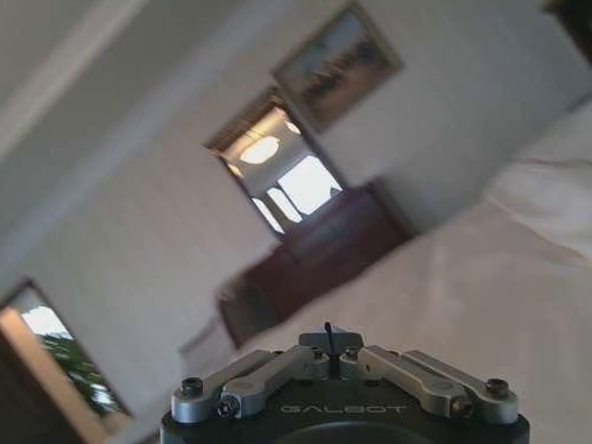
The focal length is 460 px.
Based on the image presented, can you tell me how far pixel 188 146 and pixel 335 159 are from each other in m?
1.23

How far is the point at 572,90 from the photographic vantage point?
9.852 ft

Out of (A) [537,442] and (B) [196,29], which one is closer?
(A) [537,442]

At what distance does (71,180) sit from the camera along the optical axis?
4.00 metres

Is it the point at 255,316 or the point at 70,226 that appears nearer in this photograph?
the point at 255,316

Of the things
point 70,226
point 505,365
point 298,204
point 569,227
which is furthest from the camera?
point 70,226

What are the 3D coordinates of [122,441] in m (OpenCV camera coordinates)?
(-1.371, 1.739, 3.571)

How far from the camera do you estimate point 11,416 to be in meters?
4.37

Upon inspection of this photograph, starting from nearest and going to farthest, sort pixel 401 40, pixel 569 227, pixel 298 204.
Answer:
1. pixel 569 227
2. pixel 401 40
3. pixel 298 204

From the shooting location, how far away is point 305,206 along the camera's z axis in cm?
362.8

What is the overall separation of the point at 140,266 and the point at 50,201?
38.36 inches

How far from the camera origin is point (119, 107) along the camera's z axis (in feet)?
11.61

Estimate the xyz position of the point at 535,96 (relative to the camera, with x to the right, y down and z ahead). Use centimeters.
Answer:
(162.3, -85.3, 307.0)

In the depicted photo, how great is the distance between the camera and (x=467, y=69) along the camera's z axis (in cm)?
316.5

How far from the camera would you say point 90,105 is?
3266 mm

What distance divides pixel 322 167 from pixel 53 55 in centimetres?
191.6

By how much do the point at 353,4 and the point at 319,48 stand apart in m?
0.38

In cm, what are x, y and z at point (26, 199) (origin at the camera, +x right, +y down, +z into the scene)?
(-226.8, -18.5, 387.0)

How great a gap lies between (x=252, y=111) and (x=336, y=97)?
661 mm

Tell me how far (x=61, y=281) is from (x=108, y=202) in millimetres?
989

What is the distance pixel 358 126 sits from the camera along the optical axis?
3.43 m

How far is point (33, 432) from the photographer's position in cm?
442.5
